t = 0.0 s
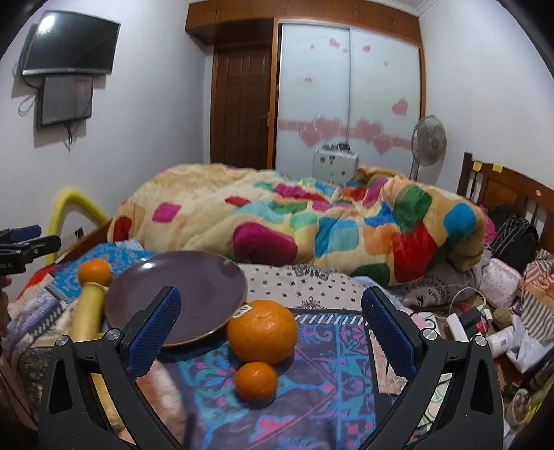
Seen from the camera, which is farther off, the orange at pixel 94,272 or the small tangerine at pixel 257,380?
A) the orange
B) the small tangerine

A

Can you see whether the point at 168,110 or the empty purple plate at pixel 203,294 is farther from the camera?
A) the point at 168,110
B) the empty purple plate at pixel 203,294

A

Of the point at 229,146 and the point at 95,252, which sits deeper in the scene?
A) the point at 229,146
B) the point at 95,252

A

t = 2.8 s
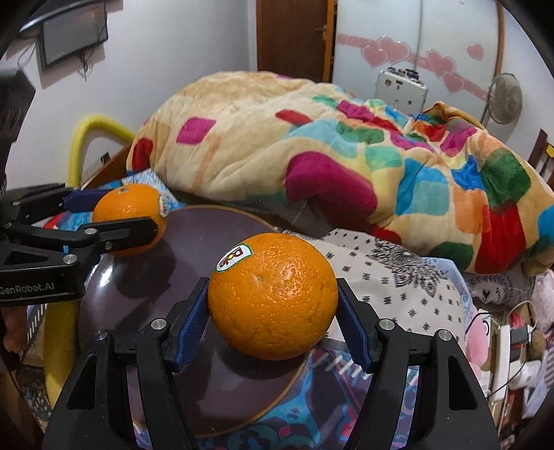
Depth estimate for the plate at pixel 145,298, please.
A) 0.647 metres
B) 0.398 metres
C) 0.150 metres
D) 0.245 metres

C

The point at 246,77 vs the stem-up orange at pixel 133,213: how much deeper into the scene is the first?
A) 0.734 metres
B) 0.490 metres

B

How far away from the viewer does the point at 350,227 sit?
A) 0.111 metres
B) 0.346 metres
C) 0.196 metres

B

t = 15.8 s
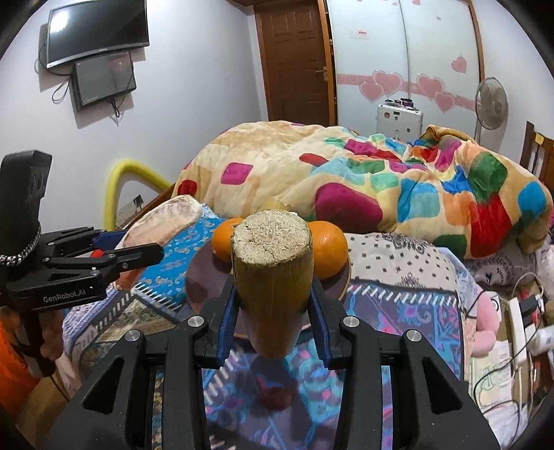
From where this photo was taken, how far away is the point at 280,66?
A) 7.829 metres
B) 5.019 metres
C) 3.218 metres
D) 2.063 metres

D

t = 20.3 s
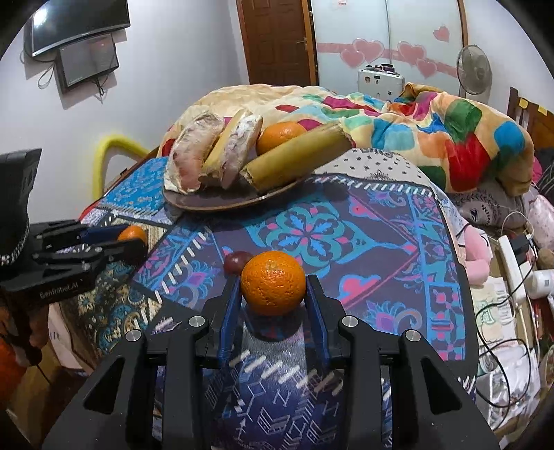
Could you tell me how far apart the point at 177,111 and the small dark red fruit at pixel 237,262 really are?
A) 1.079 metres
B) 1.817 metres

B

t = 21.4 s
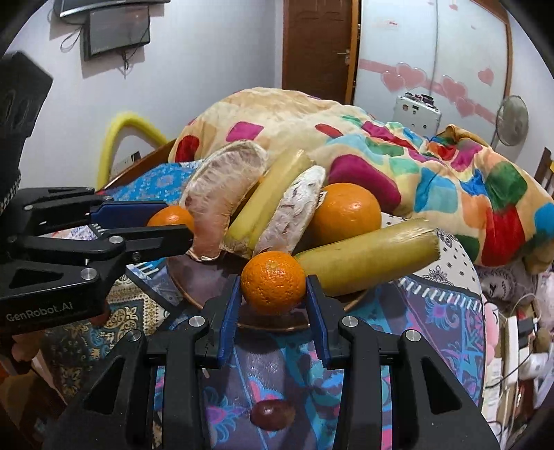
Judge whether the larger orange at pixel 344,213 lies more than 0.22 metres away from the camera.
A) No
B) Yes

A

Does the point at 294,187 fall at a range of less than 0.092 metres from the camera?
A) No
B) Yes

A

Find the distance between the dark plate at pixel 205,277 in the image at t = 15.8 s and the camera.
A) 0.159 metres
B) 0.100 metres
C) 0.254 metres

C

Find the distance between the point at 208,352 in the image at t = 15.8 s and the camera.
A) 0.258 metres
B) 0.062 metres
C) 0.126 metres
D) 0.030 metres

B

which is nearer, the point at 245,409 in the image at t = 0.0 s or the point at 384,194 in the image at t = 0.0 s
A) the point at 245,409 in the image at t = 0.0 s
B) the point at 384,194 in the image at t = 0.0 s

A

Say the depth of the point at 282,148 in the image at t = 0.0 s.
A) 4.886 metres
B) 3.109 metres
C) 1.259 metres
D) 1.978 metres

D

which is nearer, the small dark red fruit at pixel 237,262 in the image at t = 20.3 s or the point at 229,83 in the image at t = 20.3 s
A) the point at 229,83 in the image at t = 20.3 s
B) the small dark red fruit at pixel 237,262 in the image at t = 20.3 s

B

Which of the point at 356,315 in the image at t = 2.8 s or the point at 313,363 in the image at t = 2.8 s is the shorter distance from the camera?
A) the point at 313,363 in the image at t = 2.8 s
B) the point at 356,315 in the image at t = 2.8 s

B

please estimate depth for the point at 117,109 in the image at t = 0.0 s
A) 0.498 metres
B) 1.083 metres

B

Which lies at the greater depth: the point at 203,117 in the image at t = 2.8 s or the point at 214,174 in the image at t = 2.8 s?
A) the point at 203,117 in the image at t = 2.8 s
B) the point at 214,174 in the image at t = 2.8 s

A

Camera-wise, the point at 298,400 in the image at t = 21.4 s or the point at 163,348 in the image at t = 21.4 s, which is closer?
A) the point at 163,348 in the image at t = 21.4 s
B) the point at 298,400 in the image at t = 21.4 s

A

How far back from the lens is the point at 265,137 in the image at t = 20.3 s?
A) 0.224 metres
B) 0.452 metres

A

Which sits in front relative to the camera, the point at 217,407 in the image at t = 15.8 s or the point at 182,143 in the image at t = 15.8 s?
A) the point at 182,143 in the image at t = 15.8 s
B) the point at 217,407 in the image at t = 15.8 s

B

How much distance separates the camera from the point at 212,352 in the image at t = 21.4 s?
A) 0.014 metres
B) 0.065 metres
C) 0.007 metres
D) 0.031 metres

B

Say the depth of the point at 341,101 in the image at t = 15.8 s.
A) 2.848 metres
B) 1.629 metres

B

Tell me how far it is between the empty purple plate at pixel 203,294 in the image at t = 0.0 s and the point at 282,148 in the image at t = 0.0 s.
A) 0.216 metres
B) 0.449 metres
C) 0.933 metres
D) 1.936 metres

D

